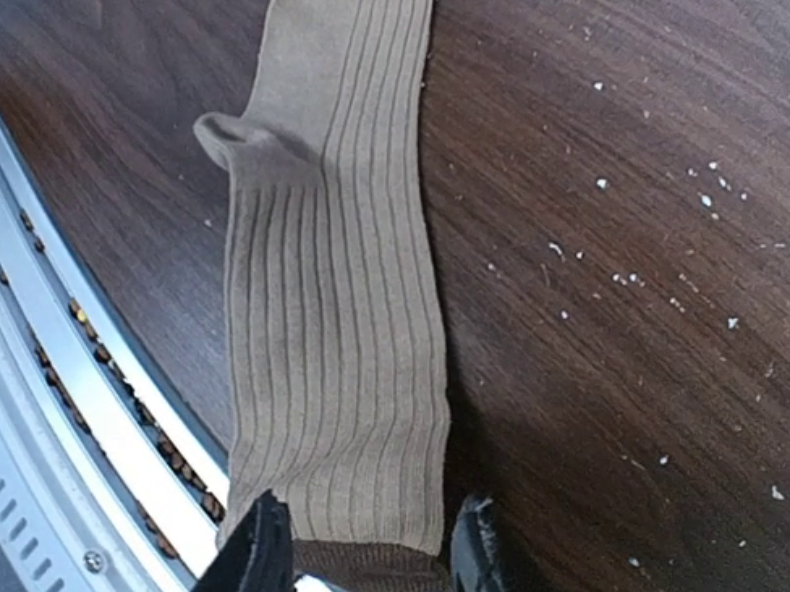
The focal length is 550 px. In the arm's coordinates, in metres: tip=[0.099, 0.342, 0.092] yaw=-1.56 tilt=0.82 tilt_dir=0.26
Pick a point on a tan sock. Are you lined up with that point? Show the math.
Tan sock: pixel (332, 306)
Spot straight below the gripper: (426, 487)
Offset right in the image ≈ -0.034 m
Offset up in the image ≈ 0.062 m
Image right, in the arm's axes = (cos(yaw), sin(yaw)) = (cos(-1.56), sin(-1.56)) = (0.011, -1.000)
Image up, in the arm's axes = (-sin(yaw), cos(yaw)) = (1.000, 0.011)
Move = offset right × image right + offset up × image up = -0.034 × (0.011, -1.000) + 0.062 × (1.000, 0.011) = (0.062, 0.035) m
New position = tip + move = (0.099, 0.342) + (0.062, 0.035) = (0.161, 0.377) m
Distance to move = √(0.062² + 0.035²) = 0.071 m
Lined up (within 0.02 m)? 0.071 ≥ 0.02, so no
